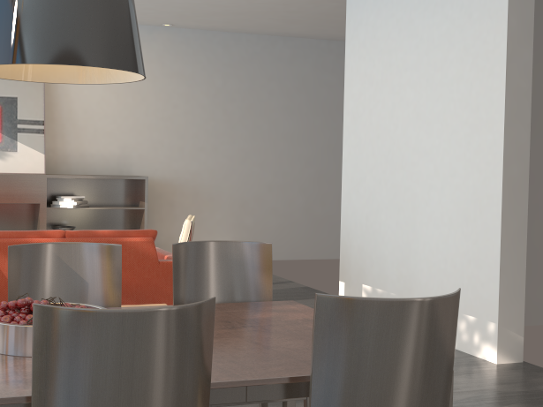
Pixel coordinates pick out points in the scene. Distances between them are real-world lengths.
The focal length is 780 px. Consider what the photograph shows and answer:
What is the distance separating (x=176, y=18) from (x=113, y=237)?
201 inches

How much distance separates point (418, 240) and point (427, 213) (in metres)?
0.26

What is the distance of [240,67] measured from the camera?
10.8 meters

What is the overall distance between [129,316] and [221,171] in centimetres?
891

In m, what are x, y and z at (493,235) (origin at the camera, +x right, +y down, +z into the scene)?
(1.52, 0.22, 5.54)

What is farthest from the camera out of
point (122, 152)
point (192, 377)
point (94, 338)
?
point (122, 152)

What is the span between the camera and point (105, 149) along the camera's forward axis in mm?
10066

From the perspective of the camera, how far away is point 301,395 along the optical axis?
91.1 inches

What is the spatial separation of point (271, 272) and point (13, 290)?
1.14 metres

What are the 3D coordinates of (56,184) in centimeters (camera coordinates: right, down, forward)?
(-270, -23, 969)

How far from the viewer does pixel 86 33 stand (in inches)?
91.2

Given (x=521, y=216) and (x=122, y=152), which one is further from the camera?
(x=122, y=152)

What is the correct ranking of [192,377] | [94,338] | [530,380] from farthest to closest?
[530,380]
[192,377]
[94,338]

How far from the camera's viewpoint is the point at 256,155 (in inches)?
430

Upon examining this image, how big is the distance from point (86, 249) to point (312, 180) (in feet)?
26.4

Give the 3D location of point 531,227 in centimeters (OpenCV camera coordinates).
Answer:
(221, 20, 689)

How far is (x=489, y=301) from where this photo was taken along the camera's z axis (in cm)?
558

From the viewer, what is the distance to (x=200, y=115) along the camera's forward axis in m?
10.6

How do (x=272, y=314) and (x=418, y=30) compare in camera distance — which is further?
(x=418, y=30)

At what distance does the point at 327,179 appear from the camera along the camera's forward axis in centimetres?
1137

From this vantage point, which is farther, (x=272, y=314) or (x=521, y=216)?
(x=521, y=216)

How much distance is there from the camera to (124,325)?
6.04ft

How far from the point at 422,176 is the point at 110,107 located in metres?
5.09
